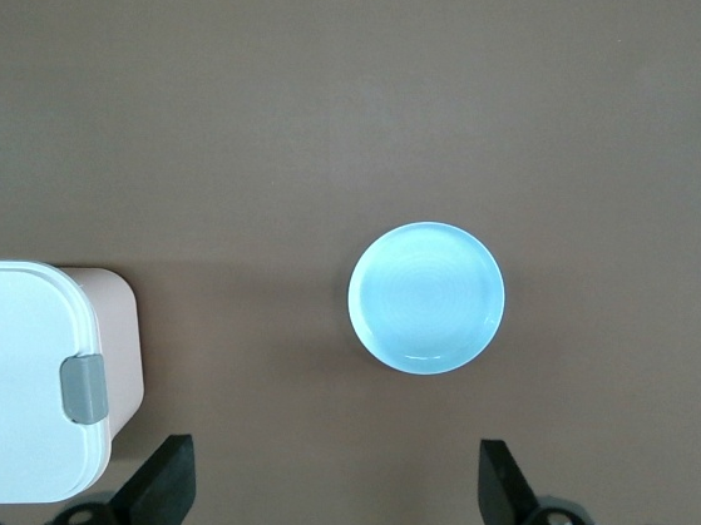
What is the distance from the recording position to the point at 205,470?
63.3 cm

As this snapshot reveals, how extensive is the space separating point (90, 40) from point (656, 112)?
2.137 feet

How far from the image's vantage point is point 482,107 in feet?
1.810

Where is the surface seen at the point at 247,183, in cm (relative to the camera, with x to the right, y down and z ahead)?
(-12.0, -9.3, 57.9)

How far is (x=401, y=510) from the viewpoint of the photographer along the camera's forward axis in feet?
2.053

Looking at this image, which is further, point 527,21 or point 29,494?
point 527,21

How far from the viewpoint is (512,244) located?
22.51 inches

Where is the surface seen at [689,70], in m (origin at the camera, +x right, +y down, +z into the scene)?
(0.384, -0.218, 0.533)

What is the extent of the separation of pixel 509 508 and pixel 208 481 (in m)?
0.612

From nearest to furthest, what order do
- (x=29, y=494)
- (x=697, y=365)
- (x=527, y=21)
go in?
(x=29, y=494), (x=527, y=21), (x=697, y=365)

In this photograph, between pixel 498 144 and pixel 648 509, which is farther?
pixel 648 509

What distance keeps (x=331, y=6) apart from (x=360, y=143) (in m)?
0.152

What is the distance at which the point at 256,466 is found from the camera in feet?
2.060

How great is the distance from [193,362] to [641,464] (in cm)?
58.8

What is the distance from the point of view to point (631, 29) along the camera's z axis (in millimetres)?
531

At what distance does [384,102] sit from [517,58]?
0.517ft

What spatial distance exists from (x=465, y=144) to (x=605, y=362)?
32.0 centimetres

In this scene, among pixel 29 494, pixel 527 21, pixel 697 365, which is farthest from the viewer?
pixel 697 365

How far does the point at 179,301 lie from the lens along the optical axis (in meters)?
0.603

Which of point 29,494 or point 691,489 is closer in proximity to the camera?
point 29,494

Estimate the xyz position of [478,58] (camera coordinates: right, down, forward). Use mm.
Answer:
(145, -231, 545)

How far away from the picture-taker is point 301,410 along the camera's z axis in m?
0.614

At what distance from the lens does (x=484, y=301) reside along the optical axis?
1.902 feet
